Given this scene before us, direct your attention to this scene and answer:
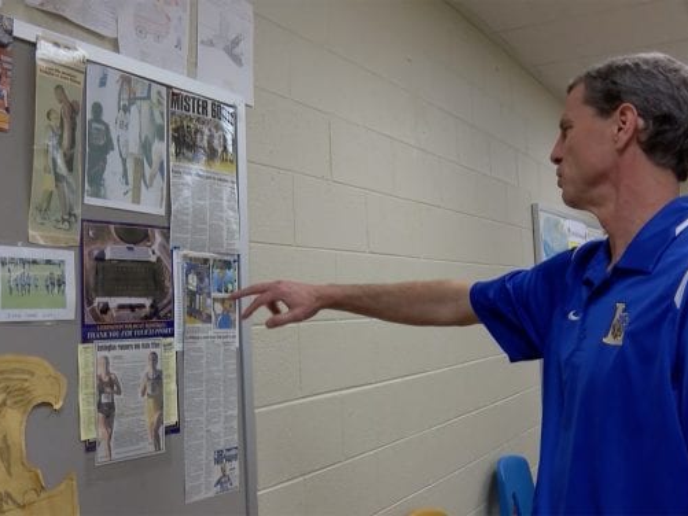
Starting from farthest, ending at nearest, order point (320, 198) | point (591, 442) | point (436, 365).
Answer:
point (436, 365) → point (320, 198) → point (591, 442)

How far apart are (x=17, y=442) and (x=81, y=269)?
319 mm

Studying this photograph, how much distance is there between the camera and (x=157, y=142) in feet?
4.37

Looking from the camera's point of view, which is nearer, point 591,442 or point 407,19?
point 591,442

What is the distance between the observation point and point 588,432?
3.44 ft

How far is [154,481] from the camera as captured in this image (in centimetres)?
127

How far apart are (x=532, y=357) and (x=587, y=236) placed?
10.3 ft

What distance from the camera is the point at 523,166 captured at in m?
3.43

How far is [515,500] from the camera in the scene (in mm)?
2708

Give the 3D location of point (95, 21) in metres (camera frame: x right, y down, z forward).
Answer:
(-0.50, -0.48, 1.26)

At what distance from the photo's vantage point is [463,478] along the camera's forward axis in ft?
8.21

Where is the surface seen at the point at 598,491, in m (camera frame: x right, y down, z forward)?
(0.41, 0.38, 1.03)

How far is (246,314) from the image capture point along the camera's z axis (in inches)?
54.2

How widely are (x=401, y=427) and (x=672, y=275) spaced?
128 cm

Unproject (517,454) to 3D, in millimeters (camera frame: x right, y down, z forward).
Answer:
(820, 934, 2992)

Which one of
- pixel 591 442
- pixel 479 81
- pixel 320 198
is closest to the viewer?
pixel 591 442

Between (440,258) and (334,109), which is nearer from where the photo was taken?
(334,109)

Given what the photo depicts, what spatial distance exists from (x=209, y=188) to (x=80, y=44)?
0.39 m

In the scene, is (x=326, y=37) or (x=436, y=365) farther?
(x=436, y=365)

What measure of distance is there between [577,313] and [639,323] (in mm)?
186

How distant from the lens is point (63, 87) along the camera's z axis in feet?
3.83

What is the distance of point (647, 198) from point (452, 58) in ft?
5.72

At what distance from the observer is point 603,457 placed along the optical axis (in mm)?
1024
